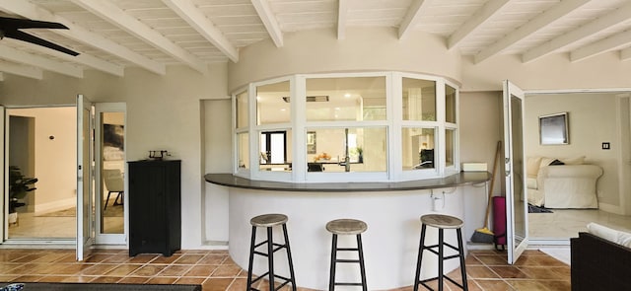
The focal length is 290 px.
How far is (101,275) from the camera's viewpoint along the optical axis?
9.78 feet

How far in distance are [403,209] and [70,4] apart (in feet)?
10.5

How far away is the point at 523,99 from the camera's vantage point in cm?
343

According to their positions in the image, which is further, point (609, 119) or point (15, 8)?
point (609, 119)

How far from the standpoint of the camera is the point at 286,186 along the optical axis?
2656 mm

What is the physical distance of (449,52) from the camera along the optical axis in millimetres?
3092

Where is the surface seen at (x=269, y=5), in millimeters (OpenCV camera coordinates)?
(-373, -1140, 2355)

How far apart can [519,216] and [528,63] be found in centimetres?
182

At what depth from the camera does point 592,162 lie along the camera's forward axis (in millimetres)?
5391

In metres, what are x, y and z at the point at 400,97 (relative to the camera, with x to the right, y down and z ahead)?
(0.86, -0.48, 2.90)

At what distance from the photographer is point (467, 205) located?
12.1 ft

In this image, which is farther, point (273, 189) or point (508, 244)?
point (508, 244)

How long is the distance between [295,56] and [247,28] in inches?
20.5

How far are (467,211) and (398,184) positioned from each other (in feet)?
5.31

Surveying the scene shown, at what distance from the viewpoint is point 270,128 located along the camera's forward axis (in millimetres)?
3129

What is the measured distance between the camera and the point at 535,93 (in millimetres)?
3512

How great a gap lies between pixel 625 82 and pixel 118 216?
647 cm

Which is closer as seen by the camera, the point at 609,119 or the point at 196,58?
the point at 196,58

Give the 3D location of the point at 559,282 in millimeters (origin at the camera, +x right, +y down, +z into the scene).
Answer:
(2272, 1276, 2693)

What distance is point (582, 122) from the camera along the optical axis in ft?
18.2

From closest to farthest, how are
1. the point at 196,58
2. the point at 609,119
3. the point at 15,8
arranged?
the point at 15,8
the point at 196,58
the point at 609,119

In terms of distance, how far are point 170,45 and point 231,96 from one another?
37.2 inches

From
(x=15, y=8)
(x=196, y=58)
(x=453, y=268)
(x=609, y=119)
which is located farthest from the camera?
(x=609, y=119)
